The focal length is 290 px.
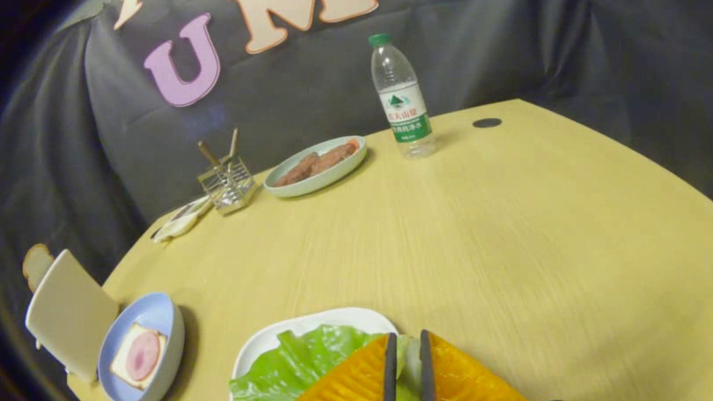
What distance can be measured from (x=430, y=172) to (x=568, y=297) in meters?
0.279

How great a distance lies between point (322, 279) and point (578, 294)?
0.750 ft

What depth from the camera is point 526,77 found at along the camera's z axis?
60.9cm

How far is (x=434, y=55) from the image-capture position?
65.1 centimetres

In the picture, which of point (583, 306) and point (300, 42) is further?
point (300, 42)

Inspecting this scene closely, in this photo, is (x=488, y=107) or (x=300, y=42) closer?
(x=488, y=107)

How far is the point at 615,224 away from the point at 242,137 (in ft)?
2.953

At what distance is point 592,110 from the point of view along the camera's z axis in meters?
0.594

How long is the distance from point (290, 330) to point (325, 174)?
317 millimetres

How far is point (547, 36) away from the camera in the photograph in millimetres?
520

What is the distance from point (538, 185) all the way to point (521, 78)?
54.2 cm

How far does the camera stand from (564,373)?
0.341ft

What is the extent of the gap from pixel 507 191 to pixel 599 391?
249 millimetres

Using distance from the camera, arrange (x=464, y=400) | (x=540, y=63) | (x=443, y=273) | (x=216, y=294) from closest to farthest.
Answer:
(x=464, y=400) < (x=443, y=273) < (x=216, y=294) < (x=540, y=63)

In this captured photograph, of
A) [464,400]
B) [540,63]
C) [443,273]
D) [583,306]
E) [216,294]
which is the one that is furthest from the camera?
[540,63]

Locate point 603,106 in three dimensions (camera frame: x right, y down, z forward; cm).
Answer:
(69.4, -35.1, 57.4)

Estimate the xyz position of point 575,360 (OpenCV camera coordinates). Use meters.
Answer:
(0.124, 0.108, 0.107)

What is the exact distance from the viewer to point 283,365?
0.516ft

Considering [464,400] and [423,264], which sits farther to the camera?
[423,264]

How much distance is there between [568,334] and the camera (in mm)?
125

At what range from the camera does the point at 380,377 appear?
0.097m

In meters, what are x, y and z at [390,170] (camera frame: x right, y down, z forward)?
(0.052, -0.055, 0.453)

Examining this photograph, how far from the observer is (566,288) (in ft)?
0.509
